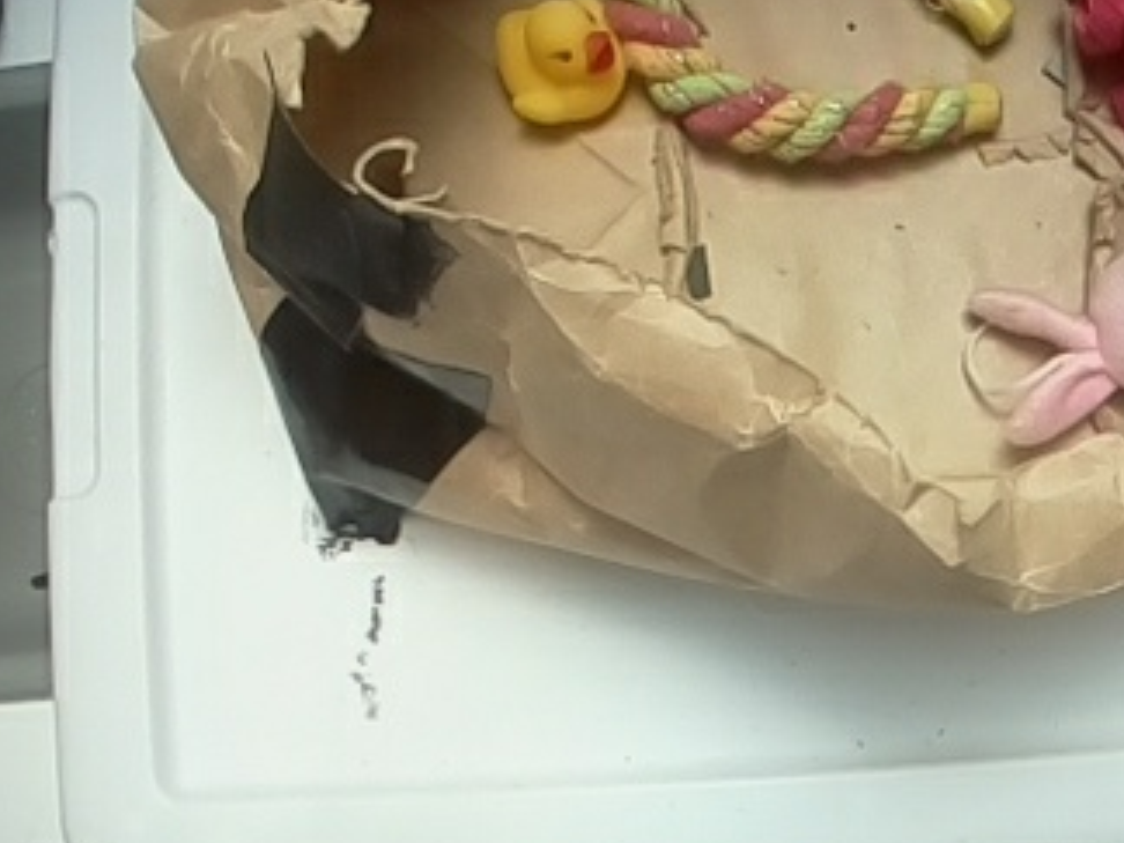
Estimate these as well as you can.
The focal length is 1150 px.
the duck at pixel <556, 60> width estimate: 3.2 centimeters.
the duck at pixel <556, 60> camera range: 27.5 centimeters.
